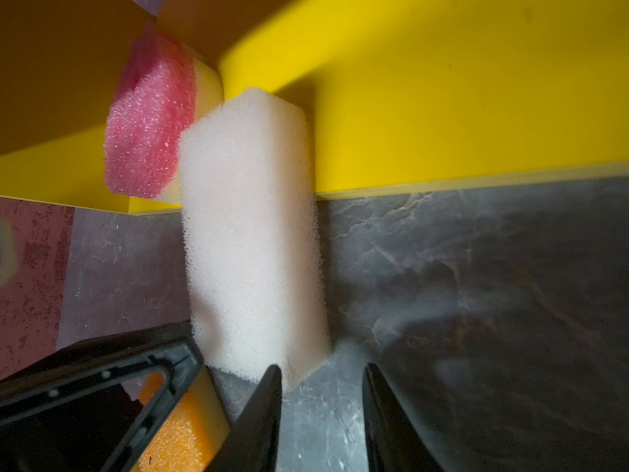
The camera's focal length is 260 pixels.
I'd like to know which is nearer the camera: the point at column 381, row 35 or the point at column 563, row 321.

point at column 563, row 321

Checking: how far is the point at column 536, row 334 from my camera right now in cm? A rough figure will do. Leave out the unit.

8

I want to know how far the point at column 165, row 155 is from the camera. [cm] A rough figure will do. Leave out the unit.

16

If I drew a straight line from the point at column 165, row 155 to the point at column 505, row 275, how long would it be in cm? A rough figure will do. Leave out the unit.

18

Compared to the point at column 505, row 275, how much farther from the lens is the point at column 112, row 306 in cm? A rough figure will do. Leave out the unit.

22

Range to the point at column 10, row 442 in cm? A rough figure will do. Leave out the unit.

9

